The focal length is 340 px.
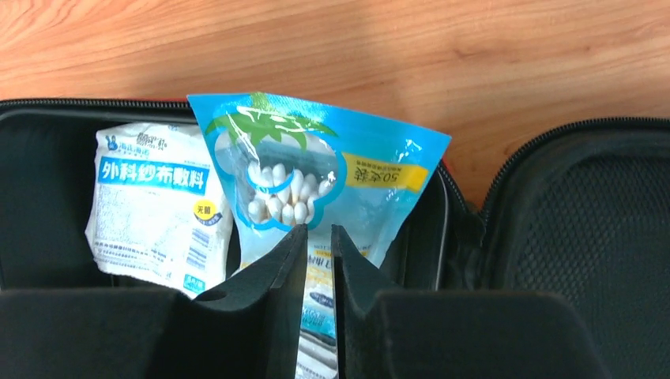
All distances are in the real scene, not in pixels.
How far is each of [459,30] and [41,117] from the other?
21.6 centimetres

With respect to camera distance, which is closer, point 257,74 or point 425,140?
point 425,140

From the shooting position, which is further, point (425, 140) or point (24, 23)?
point (24, 23)

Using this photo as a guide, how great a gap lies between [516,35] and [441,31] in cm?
4.2

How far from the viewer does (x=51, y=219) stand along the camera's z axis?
19.5 centimetres

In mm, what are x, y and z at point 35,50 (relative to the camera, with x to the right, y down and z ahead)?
(-200, -93, 227)

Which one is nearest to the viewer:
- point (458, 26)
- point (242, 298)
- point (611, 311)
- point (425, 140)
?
point (242, 298)

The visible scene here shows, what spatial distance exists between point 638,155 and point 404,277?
0.135 meters

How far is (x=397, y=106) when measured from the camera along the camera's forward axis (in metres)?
0.205

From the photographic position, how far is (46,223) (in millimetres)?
191

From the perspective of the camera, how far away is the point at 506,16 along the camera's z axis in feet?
0.622

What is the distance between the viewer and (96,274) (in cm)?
22.8

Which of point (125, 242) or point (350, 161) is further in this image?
point (125, 242)

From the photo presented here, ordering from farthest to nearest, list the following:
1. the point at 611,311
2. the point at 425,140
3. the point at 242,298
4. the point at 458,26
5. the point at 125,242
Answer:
the point at 125,242 → the point at 458,26 → the point at 611,311 → the point at 425,140 → the point at 242,298

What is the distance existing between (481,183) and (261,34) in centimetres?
16.3

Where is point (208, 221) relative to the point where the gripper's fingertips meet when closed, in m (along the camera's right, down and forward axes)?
(-0.067, 0.000, 0.051)

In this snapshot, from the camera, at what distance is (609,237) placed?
0.138m

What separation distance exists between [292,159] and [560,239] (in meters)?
0.107

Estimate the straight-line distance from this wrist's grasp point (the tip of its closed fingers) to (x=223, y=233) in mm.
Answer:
78

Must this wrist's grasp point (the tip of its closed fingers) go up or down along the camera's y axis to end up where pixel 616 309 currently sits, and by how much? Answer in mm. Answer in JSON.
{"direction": "down", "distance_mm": 36}

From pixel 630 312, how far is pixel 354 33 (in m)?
0.201

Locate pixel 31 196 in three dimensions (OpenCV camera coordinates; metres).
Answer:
(-0.163, 0.005, 0.182)

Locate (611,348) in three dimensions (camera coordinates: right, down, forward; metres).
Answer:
(0.134, 0.077, 0.162)

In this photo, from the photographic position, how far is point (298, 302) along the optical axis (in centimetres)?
11.2

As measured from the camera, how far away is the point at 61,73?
0.227 meters

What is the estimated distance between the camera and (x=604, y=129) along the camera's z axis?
0.126 meters

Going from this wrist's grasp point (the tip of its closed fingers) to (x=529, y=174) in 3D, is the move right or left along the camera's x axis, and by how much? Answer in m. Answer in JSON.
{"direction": "right", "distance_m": 0.075}
